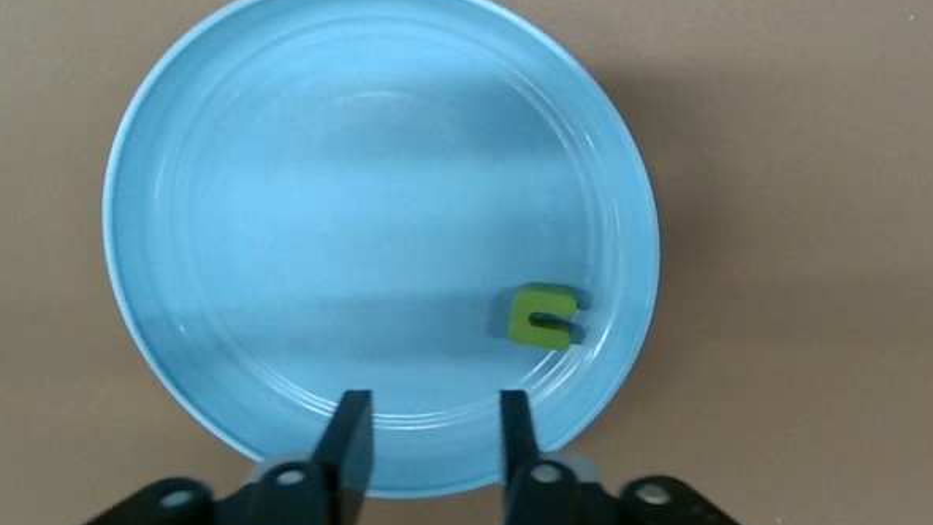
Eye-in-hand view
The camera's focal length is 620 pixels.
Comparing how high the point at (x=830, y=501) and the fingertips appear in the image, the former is lower.
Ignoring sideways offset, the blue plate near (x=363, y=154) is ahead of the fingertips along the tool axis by 69 mm.
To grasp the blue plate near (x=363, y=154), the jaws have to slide left.
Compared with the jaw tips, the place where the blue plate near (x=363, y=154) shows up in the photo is higher.
